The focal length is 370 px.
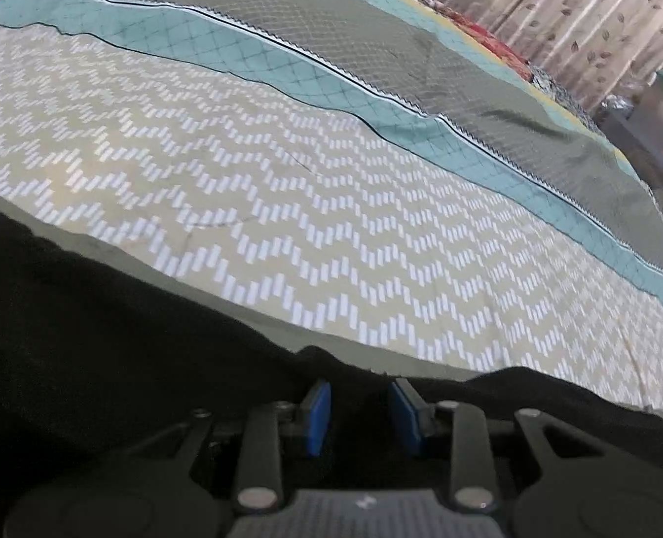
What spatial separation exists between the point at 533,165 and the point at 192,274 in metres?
0.502

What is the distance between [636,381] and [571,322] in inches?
5.17

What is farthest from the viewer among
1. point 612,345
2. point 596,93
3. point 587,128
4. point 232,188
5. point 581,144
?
point 596,93

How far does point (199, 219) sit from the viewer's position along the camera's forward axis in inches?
8.13

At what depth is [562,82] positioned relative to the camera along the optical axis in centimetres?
102.2

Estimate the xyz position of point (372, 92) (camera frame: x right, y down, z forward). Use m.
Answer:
(0.044, -0.213, 0.407)

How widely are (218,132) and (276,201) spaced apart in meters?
0.083

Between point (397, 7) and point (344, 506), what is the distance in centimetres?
68.3

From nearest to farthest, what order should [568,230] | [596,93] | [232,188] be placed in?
[232,188] < [568,230] < [596,93]

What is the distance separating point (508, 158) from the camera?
1.528ft

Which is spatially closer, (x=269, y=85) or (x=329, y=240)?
(x=329, y=240)

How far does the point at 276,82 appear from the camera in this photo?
36.5cm

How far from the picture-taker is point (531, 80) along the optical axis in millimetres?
647

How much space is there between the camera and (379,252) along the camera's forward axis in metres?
0.262

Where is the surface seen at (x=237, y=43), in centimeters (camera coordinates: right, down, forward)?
(-11.3, -25.9, 35.6)

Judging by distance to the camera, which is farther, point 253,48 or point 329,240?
point 253,48

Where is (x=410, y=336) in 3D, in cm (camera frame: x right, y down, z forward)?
(4.9, 4.2, 22.4)

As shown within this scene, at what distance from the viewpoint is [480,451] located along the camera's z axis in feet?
0.222

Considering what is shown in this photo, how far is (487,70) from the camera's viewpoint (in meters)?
0.542

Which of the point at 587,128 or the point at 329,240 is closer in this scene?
the point at 329,240

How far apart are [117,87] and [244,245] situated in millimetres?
208

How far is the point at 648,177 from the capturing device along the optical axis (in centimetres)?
77.3

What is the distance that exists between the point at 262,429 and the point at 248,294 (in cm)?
11.4
